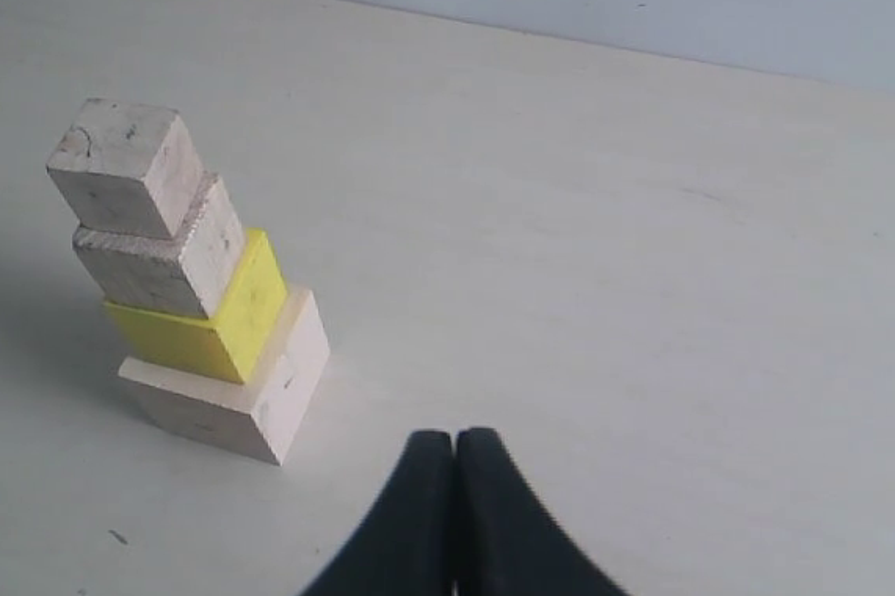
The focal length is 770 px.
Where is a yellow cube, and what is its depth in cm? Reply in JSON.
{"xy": [218, 345], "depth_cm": 37.4}
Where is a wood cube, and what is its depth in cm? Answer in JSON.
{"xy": [124, 165], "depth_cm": 29.9}
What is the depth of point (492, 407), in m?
0.49
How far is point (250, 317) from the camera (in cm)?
39.7
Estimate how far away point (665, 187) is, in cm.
58.0
